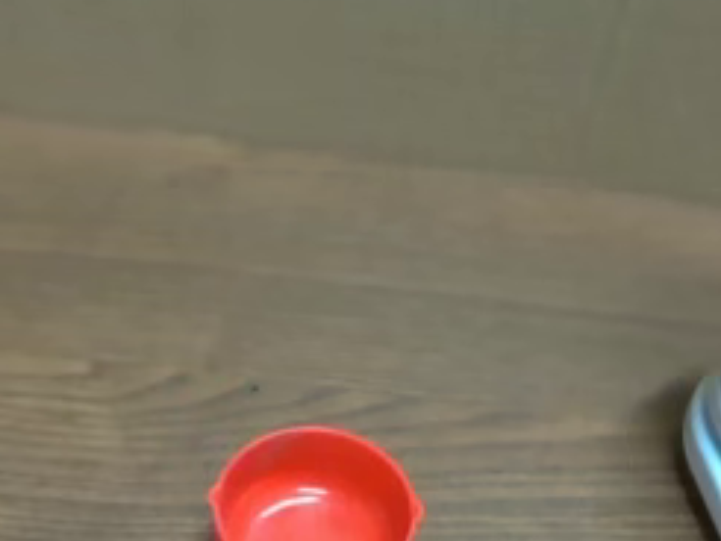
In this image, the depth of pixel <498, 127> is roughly 608 millimetres.
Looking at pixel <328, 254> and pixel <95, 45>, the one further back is pixel <95, 45>.
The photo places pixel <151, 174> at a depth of 552 millimetres.
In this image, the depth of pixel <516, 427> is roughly 393 millimetres.
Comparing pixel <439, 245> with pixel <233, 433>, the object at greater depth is pixel <439, 245>.
